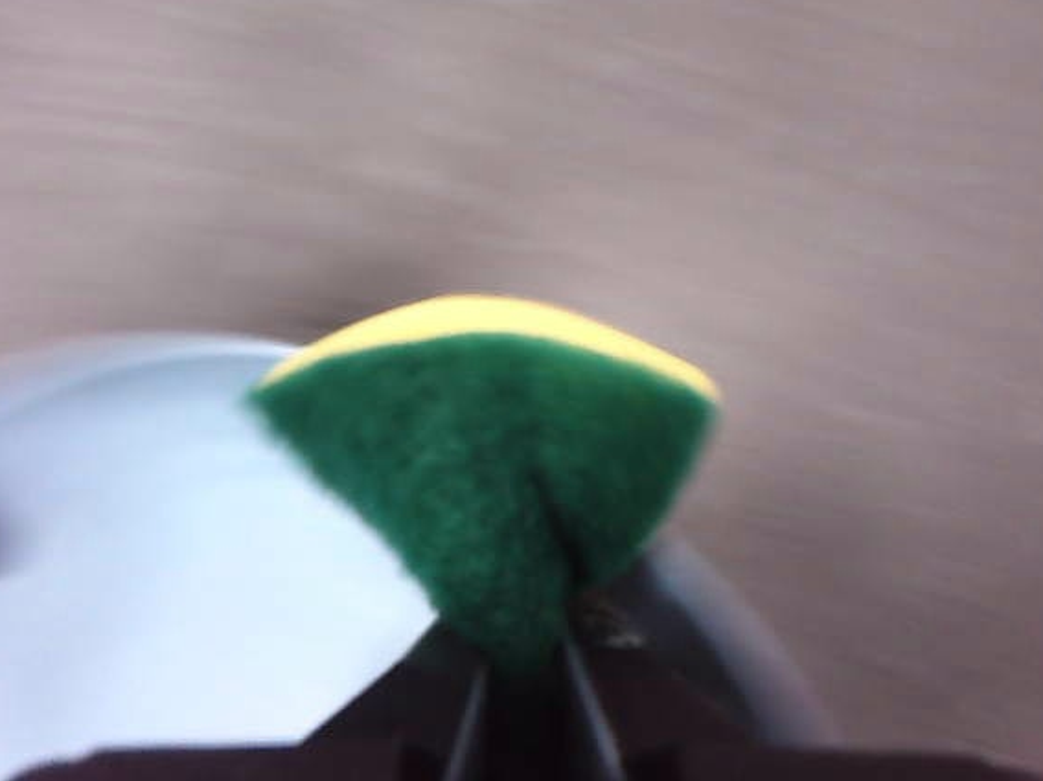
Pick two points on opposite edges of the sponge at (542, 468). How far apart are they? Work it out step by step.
Real span ≈ 4.5 cm
Endpoints: (374, 316), (636, 553)
Span in pixels = √((636 - 374)² + (553 - 316)²) = 353 px
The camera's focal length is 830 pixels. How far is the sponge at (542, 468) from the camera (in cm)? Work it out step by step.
Depth = focal length · real span / span in pixels = 830 · 4.5 / 353 = 10.6 cm
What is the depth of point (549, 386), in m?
0.099
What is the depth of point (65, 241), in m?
0.417
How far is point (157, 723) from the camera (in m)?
0.215
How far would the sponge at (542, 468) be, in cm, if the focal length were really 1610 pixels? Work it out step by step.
Depth = focal length · real span / span in pixels = 1610 · 4.5 / 353 = 20.5 cm
